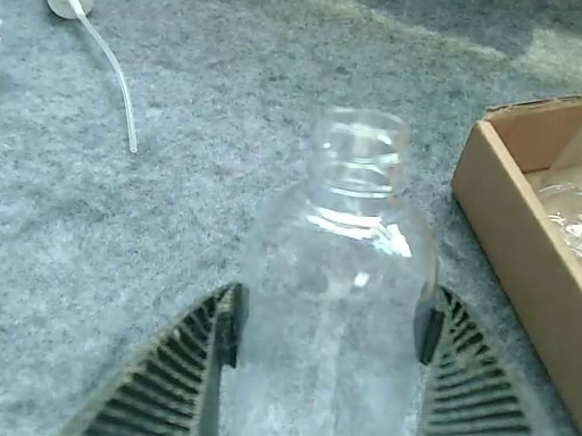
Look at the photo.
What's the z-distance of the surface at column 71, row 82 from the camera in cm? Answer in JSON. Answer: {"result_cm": 24.7}
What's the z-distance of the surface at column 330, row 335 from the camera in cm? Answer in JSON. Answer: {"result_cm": 11.7}
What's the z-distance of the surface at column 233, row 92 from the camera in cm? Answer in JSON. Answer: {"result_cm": 24.8}
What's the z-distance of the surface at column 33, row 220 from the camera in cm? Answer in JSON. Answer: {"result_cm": 20.4}
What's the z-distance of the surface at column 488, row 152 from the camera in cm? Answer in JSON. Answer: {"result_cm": 18.4}
